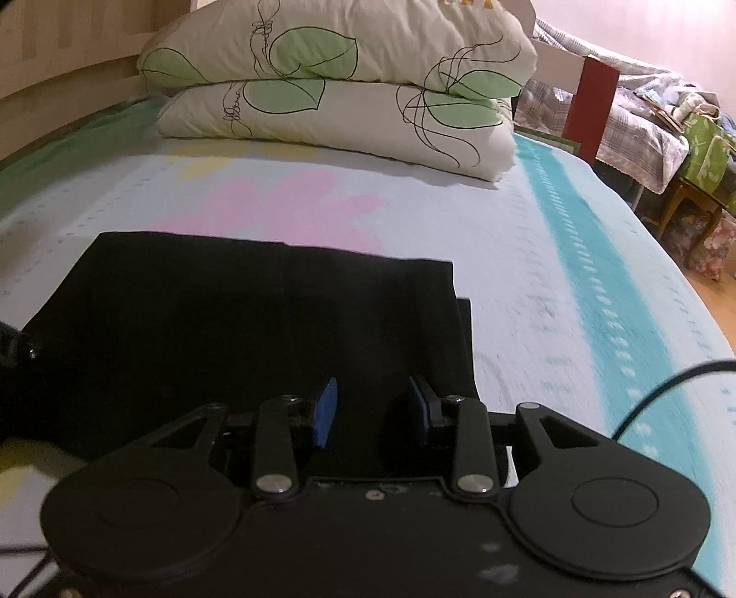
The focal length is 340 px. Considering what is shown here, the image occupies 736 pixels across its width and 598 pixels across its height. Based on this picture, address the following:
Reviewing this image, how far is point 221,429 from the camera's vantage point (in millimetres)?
77

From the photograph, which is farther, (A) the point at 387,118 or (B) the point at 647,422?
(A) the point at 387,118

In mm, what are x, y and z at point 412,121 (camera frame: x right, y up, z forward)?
(50, 259, 407)

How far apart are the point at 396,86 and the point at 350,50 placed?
0.085 m

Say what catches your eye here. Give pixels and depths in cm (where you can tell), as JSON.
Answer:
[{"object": "black cable", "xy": [657, 393]}, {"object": "bed sheet", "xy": [529, 276], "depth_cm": 28.2}]

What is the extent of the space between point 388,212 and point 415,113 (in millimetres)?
187

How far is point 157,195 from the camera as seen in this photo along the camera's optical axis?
1.080ft

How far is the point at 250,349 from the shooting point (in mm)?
155

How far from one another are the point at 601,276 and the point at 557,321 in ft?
0.413

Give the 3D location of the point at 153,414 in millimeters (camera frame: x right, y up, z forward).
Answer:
(-100, -46, 124)

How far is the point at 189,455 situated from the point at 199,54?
24.22 inches

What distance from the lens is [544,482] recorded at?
0.054 m

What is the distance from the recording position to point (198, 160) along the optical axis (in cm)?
41.2

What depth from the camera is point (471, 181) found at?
0.435 meters

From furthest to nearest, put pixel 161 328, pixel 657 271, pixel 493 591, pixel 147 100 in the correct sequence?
pixel 147 100
pixel 657 271
pixel 161 328
pixel 493 591

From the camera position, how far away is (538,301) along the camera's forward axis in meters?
0.258

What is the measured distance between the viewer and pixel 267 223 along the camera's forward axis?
0.299m
